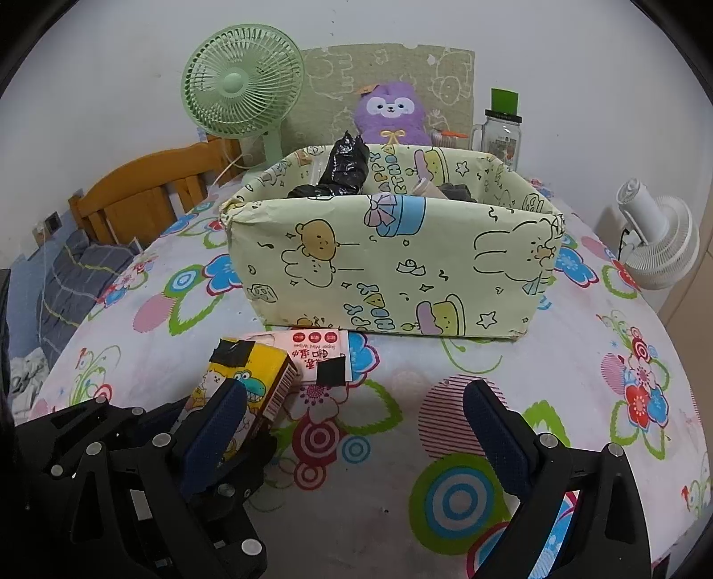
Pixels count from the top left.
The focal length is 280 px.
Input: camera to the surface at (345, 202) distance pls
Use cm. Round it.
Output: 12 centimetres
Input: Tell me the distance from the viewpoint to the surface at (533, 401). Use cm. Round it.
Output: 14 centimetres
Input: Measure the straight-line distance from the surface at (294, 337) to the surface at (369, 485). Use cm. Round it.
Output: 10 centimetres
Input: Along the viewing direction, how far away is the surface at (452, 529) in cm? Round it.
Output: 9 centimetres
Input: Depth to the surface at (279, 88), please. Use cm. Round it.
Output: 31 centimetres
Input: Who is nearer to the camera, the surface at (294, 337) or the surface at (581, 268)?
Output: The surface at (294, 337)
